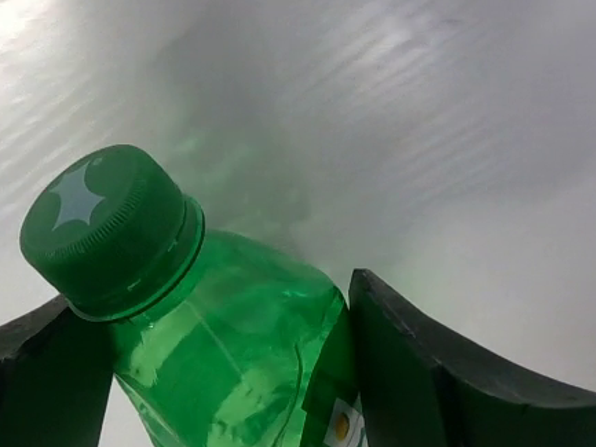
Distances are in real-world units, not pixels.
Input: how far away is the spot at pixel column 465, row 22 from the spot at pixel column 39, row 146
A rough figure will do.
Output: 12 cm
Input: Which is closest to the camera between the spot at pixel column 337, row 131 and the spot at pixel column 242, row 278?
Output: the spot at pixel column 242, row 278
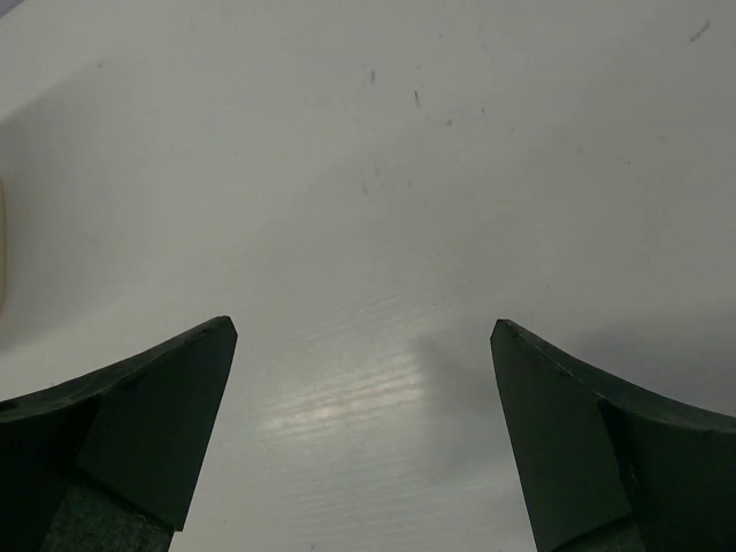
Input: how far away is the spot at pixel column 48, row 181 from the spot at pixel column 110, row 252
A rough figure will do.
Output: 12 cm
Input: Which is closest to the camera between the spot at pixel column 396, row 455 and the spot at pixel column 155, row 498?
Output: the spot at pixel column 155, row 498
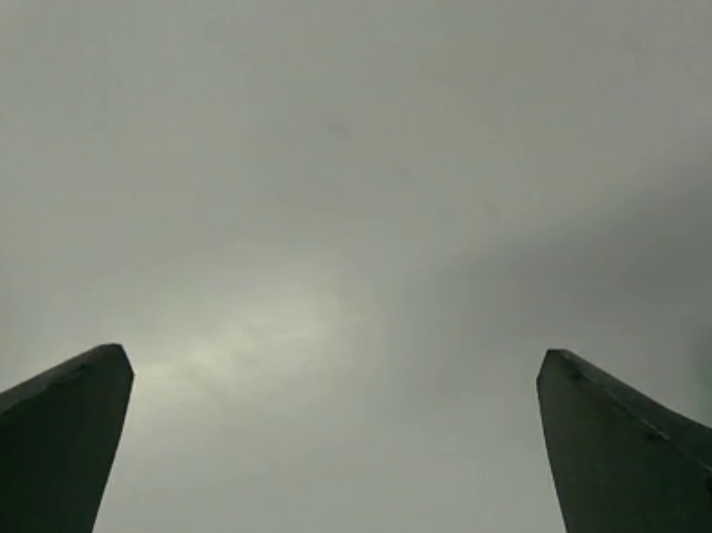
Input: how far away is the spot at pixel column 224, row 81 from the spot at pixel column 10, row 237
A rough figure will do.
Output: 14 cm
Input: Which is closest to the camera between the spot at pixel column 10, row 237 and the spot at pixel column 50, row 489?
Output: the spot at pixel column 50, row 489
